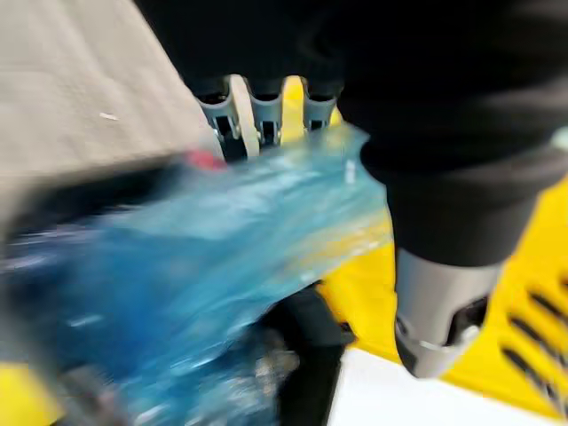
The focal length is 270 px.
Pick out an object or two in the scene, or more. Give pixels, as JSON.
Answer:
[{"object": "bag", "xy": [177, 284]}]

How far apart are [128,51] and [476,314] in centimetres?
94.7

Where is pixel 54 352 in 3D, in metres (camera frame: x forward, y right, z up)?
(0.151, -0.135, -0.075)

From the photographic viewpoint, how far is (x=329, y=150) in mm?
96

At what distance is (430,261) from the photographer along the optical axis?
7.5 centimetres

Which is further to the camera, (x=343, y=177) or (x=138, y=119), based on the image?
(x=138, y=119)

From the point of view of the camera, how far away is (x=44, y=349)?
156 millimetres

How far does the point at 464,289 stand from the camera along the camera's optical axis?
7.3 centimetres

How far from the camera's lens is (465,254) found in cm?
6.7

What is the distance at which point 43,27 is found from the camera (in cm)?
59.3

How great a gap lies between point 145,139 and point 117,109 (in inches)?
3.55

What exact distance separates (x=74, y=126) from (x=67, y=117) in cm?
2.2

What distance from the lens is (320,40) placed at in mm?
50

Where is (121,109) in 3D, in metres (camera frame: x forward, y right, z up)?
(0.686, -0.437, 0.280)

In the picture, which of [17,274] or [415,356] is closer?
[415,356]

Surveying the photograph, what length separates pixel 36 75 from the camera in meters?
0.572

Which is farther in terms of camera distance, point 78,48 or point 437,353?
point 78,48

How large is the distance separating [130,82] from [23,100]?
0.240 m
